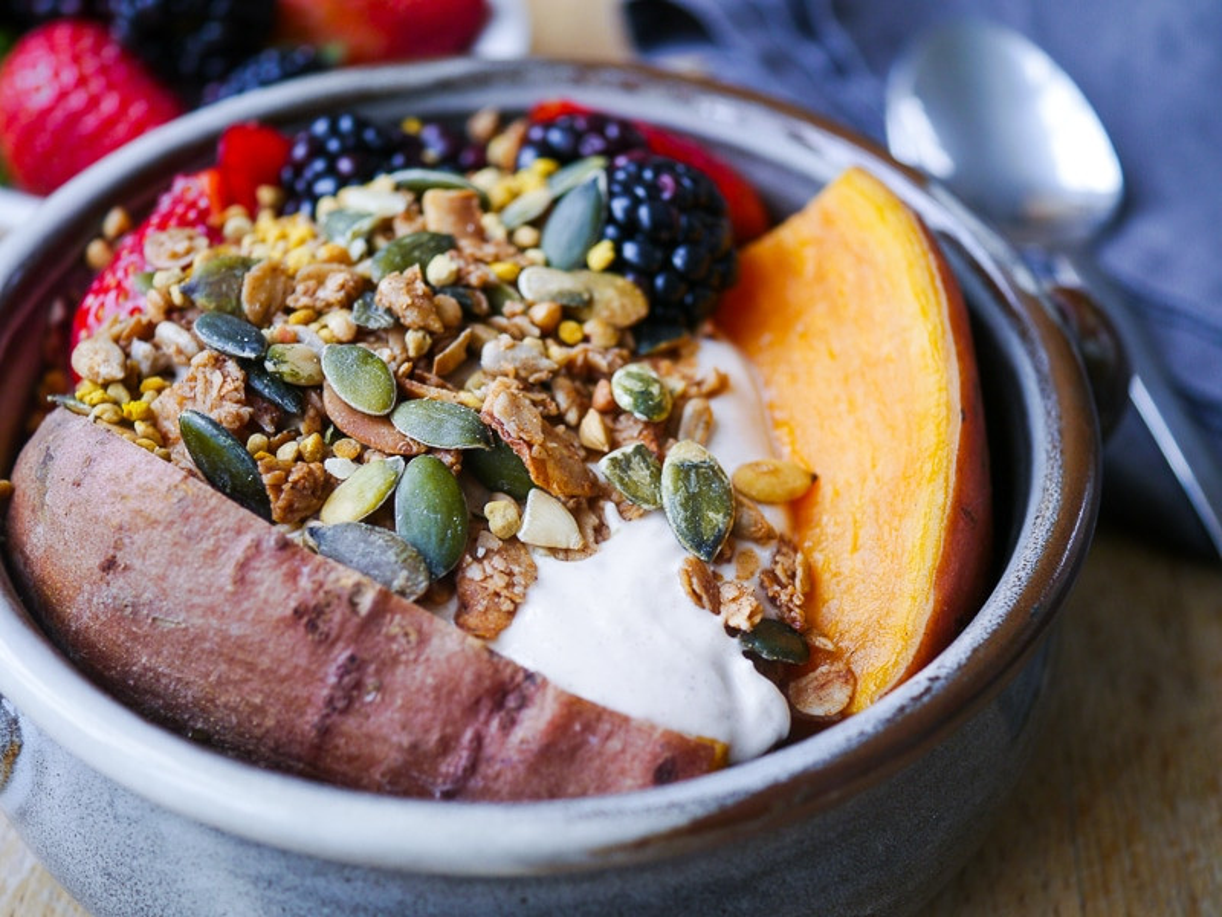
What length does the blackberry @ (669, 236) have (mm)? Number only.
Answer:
22
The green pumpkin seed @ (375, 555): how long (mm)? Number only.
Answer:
14
